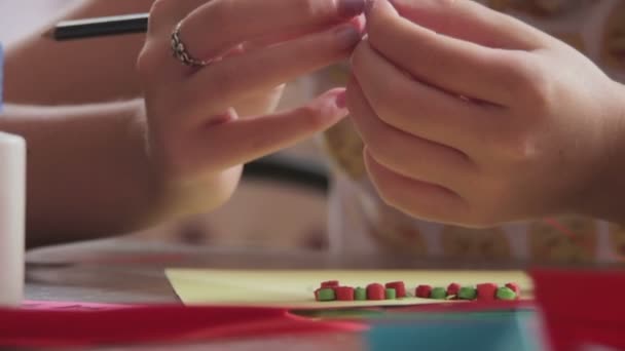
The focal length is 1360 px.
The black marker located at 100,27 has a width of 0.3 inches.
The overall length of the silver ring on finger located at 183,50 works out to 0.7 inches.
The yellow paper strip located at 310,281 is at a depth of 22.5 inches.
